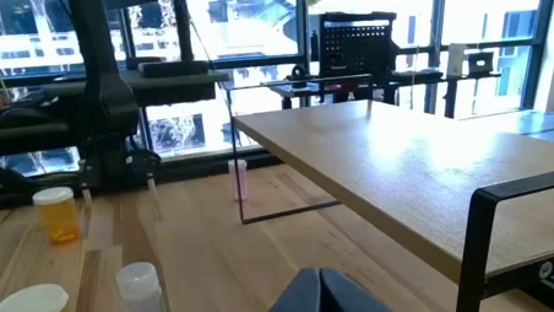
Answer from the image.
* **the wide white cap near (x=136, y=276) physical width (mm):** 32
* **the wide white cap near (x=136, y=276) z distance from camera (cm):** 32.4
